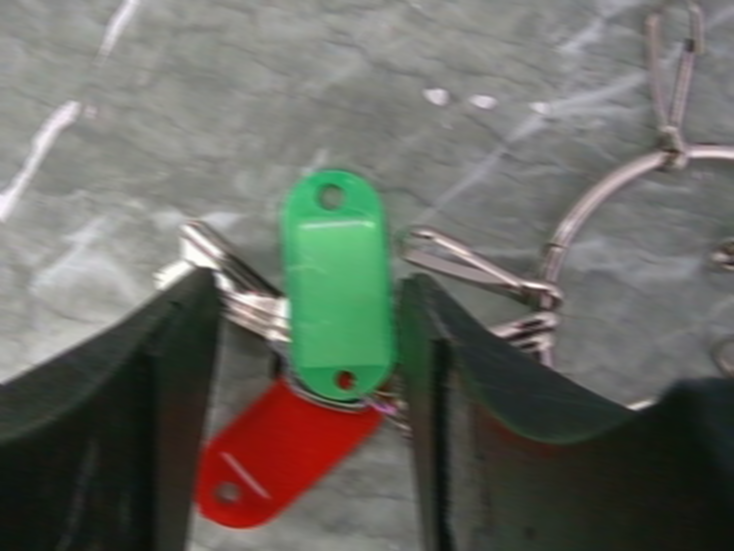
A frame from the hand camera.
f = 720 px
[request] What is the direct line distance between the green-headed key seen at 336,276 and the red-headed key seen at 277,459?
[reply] 44mm
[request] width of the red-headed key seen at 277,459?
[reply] 22mm
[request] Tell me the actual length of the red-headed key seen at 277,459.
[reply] 35mm
